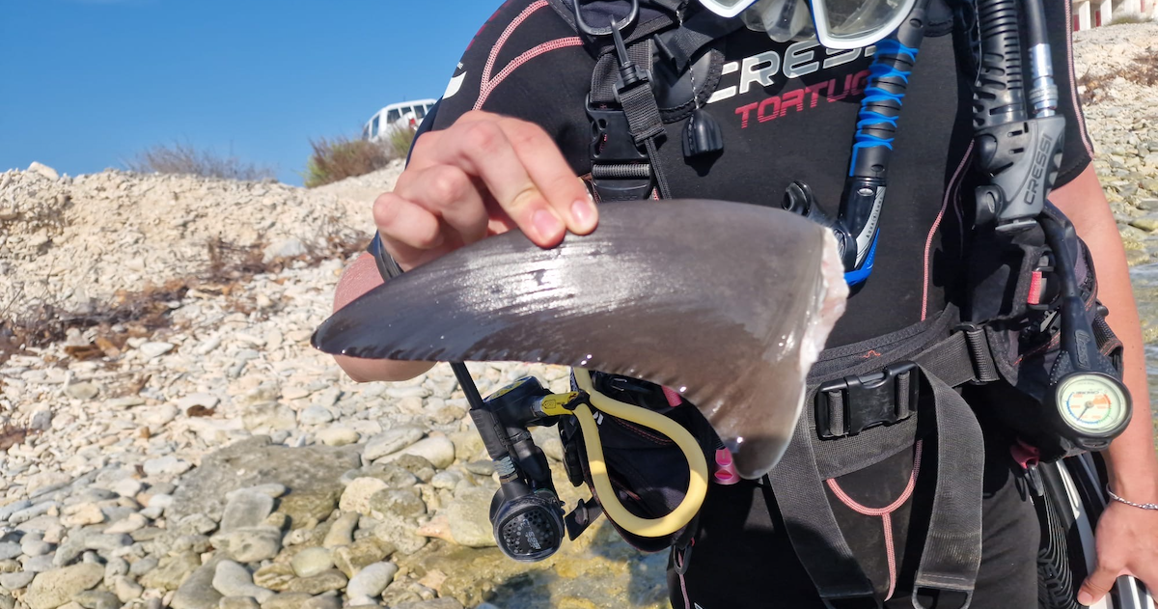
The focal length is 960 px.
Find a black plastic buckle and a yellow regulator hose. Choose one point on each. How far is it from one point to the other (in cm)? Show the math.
Black plastic buckle: at (868, 400), depth ~ 65.5 cm
Yellow regulator hose: at (601, 467), depth ~ 71.4 cm
Difference across the image ~ 19.0 cm
Depth difference = 71.4 - 65.5 = 5.9 cm
Straight-line distance = sqrt(difference across the image**2 + depth difference**2) = sqrt(19.0**2 + 5.9**2) = 19.9 cm
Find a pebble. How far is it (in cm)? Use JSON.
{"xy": [429, 451], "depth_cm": 180.4}
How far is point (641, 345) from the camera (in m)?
0.49
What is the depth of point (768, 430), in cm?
46.5
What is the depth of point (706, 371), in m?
0.48
